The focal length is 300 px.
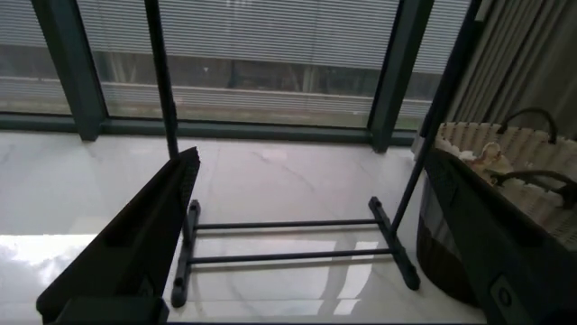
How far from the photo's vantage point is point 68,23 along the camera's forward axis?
1.220m

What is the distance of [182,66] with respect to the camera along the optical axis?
146.4 cm

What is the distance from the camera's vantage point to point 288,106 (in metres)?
1.622

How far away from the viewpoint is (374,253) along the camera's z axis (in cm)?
102.1

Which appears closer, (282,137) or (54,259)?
(54,259)

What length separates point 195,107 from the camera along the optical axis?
158.5 cm

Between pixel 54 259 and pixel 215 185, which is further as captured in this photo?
pixel 215 185

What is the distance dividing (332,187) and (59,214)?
106.3 cm

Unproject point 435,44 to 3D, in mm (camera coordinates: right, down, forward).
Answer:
(759, -598, 1461)

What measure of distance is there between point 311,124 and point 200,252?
975mm

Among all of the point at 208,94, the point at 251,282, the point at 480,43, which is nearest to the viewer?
the point at 251,282

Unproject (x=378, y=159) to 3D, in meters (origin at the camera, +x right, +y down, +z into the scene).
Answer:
(0.503, -0.029, 1.577)

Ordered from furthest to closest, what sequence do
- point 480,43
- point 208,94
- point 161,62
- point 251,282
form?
point 208,94 → point 480,43 → point 251,282 → point 161,62

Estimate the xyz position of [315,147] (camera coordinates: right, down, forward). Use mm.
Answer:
(170, -93, 1612)

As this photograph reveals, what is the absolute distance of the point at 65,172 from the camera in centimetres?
125.2

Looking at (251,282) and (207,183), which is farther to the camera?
(207,183)

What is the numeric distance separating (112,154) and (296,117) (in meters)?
0.940

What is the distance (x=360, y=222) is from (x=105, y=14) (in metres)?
1.417

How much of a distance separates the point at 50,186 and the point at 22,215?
15.8 cm

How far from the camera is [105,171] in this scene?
4.211 feet

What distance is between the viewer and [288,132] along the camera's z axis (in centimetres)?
161.5

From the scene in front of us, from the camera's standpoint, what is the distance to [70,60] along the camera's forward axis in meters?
1.259

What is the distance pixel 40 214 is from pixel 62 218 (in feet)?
0.270
